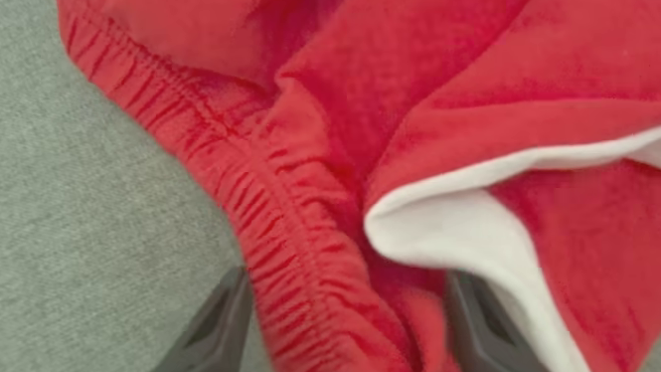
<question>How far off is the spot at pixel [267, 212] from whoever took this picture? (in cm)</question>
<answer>10.5 cm</answer>
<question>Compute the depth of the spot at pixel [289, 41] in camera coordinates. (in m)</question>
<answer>0.117 m</answer>
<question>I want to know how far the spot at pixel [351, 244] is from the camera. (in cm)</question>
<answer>10.0 cm</answer>
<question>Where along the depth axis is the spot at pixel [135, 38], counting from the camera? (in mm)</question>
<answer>120 mm</answer>
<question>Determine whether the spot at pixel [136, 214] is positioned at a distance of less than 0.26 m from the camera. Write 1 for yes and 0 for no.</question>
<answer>1</answer>
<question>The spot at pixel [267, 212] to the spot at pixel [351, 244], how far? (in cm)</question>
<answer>2.0 cm</answer>
